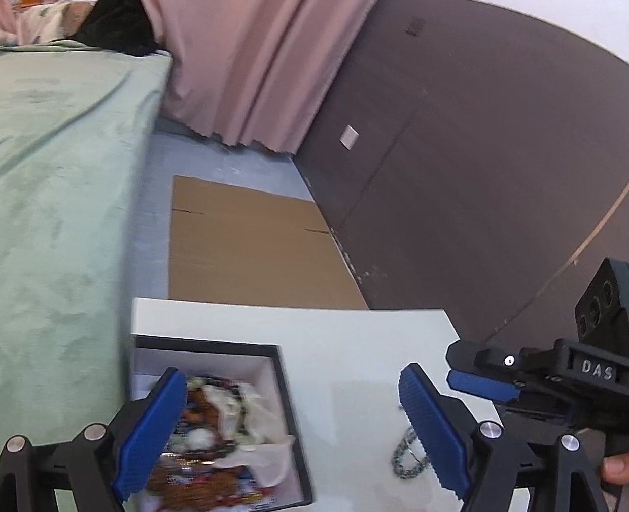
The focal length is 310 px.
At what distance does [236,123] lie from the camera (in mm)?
1436

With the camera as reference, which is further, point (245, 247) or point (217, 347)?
point (245, 247)

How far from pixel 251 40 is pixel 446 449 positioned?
1.555 meters

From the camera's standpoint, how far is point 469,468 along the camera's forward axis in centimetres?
6.1

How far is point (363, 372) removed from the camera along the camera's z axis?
31.7 centimetres

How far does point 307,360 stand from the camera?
29.6cm

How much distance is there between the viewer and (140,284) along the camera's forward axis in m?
0.762

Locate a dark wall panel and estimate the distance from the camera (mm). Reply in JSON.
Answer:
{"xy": [497, 163], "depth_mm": 745}

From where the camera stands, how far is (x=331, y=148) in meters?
1.463

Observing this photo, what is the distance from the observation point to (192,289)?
33.19 inches

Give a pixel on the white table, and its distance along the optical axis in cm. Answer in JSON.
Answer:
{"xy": [360, 341], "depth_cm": 34.8}

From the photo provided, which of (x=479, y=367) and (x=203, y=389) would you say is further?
(x=203, y=389)

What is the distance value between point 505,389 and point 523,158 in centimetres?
74.5

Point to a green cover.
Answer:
(5, 219)

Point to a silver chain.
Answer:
[408,453]

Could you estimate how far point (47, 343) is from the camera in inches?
6.90

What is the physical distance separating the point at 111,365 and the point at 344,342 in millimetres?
239

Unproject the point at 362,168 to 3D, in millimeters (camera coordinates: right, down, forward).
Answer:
(203, -362, 1254)

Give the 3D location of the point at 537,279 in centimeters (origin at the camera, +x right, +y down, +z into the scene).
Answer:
(55.0, 4.3, 62.4)

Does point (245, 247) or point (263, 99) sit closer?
point (245, 247)

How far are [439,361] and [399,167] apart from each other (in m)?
0.842

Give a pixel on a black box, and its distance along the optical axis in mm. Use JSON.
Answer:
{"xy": [294, 422], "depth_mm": 183}
